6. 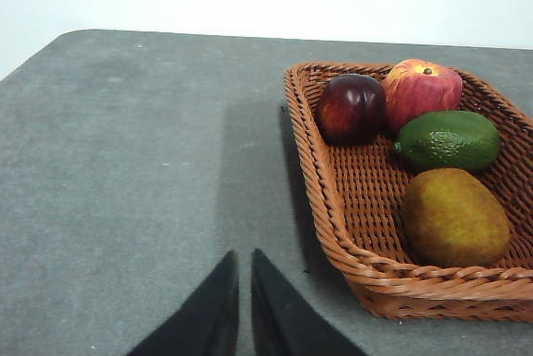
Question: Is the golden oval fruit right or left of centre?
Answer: Right

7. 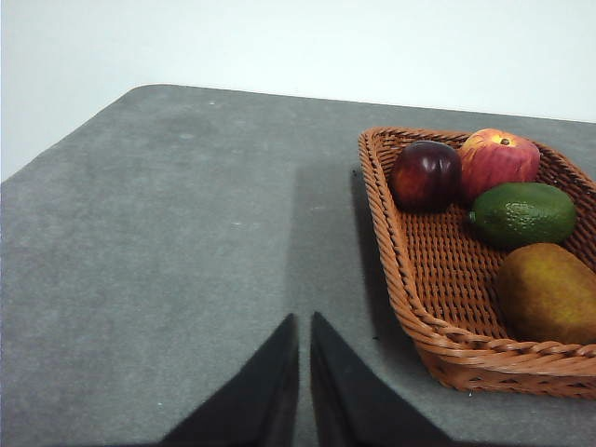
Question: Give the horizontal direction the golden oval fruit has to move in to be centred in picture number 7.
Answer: Left

